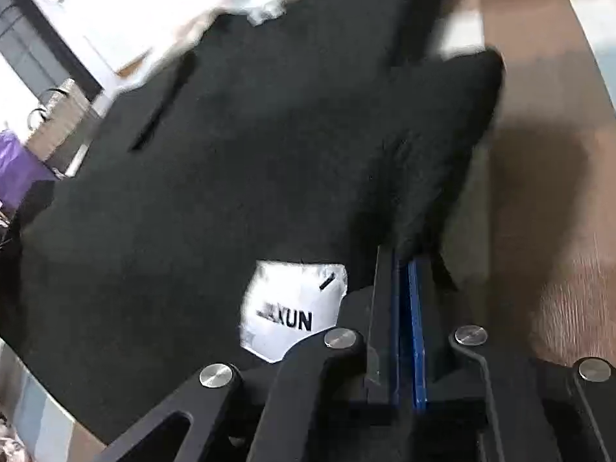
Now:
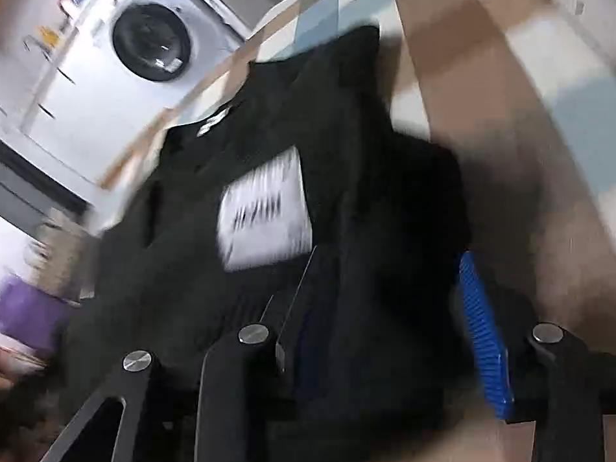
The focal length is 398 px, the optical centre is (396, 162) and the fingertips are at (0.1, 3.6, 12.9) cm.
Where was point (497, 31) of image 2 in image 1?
out of view
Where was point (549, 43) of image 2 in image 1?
[607, 10]
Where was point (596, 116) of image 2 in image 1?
out of view
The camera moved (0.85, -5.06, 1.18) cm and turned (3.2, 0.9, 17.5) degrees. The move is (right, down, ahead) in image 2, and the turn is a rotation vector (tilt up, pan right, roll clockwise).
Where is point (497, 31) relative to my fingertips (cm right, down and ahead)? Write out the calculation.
Same point in image 1: out of view, so can't triangulate
Depth: about 23.2 cm
Right of the camera: about 6.3 cm
Down from the camera: about -8.1 cm
Offset = (right, down, depth) - fingertips = (6.3, -8.1, 23.2) - (0.1, 3.6, 12.9) = (6.2, -11.7, 10.3) cm
Would closing now pinch that exact spot? no
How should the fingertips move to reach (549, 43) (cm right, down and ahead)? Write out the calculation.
Same point in image 1: (607, 10)
Lens distortion: too large to triangulate
Depth: about 20.2 cm
Right of the camera: about 8.5 cm
Down from the camera: about -6.6 cm
Offset = (right, down, depth) - fingertips = (8.5, -6.6, 20.2) - (0.1, 3.6, 12.9) = (8.4, -10.2, 7.3) cm
Would closing now pinch that exact spot? no
